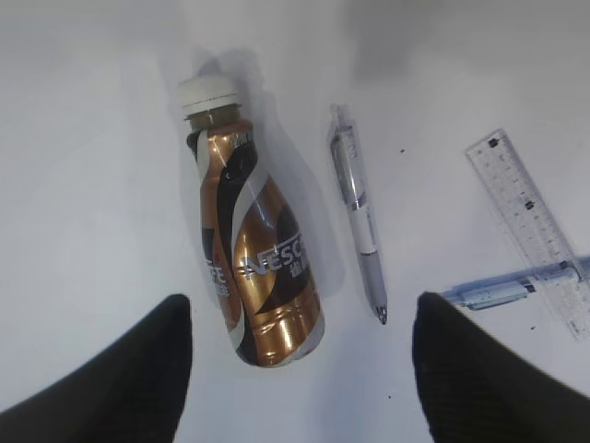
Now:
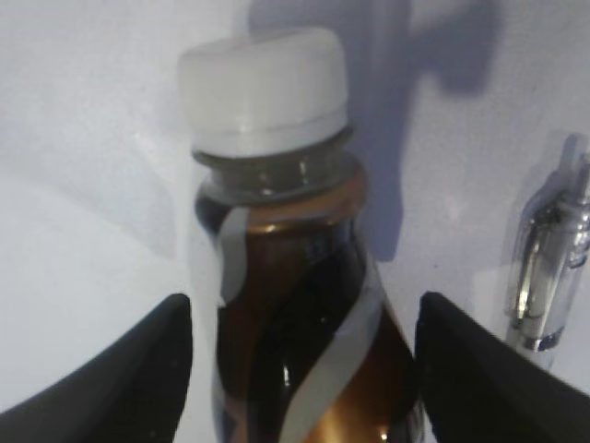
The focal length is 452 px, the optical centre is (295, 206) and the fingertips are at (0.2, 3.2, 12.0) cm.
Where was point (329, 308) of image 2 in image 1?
[245, 165]
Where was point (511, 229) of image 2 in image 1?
[323, 150]
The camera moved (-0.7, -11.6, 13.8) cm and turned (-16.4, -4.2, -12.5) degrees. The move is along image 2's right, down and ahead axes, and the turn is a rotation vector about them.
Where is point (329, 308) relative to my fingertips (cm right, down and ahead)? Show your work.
Match in image 1: (245, 165)
Lens distortion: small
Without the rotation = (245, 165) rotated by (16.4, 4.2, 12.5) degrees = (301, 22)
Disparity in y = 22 - 308 = -286 px
Pixels from centre = 22 - 206 = -184 px
Depth = (focal length × move down - pixels from centre × move ahead) / disparity = (452 × (-11.6) - (-184) × 13.8) / (-286) = (-5243.2 - (-2539.2)) / (-286) = -2704 / (-286) = 9.5 cm
Right of the camera = (x - centre x) × depth / focal length = (329 - 295) × 9.5 / 452 = 0.7 cm
Down from the camera = (y - centre y) × depth / focal length = (308 - 206) × 9.5 / 452 = 2.1 cm
Offset = (right, down, depth) - fingertips = (0.7, 2.1, 9.5) - (0.2, 3.2, 12.0) = (0.5, -1.1, -2.5) cm
Between the fingers? no
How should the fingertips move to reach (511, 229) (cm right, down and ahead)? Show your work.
Match in image 1: (323, 150)
Lens distortion: small
Without the rotation = (323, 150) rotated by (16.4, 4.2, 12.5) degrees = (388, 22)
Disparity in y = 22 - 229 = -207 px
Pixels from centre = 22 - 206 = -184 px
Depth = (focal length × move down - pixels from centre × move ahead) / disparity = (452 × (-11.6) - (-184) × 13.8) / (-207) = (-5243.2 - (-2539.2)) / (-207) = -2704 / (-207) = 13.1 cm
Right of the camera = (x - centre x) × depth / focal length = (511 - 295) × 13.1 / 452 = 6.3 cm
Down from the camera = (y - centre y) × depth / focal length = (229 - 206) × 13.1 / 452 = 0.7 cm
Offset = (right, down, depth) - fingertips = (6.3, 0.7, 13.1) - (0.2, 3.2, 12.0) = (6.1, -2.5, 1.1) cm
Between the fingers? no
